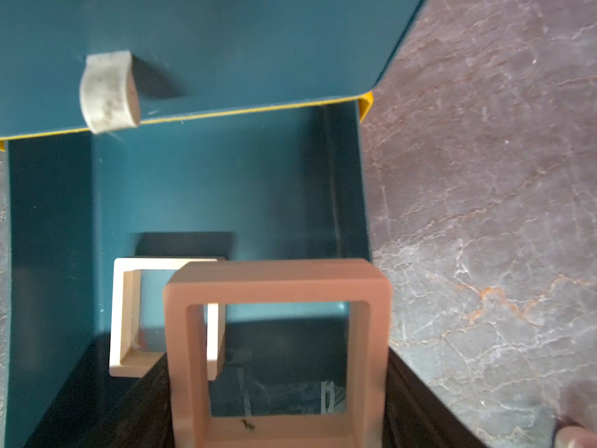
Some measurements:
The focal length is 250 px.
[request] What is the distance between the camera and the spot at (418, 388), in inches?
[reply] roughly 3.2 in
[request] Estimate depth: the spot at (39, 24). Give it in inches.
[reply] roughly 2.2 in
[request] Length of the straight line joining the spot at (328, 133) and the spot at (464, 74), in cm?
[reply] roughly 11.2 cm
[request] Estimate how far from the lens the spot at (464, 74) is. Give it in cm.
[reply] roughly 19.8 cm
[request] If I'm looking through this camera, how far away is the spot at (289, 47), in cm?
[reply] roughly 7.7 cm
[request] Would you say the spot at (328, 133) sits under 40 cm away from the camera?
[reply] yes
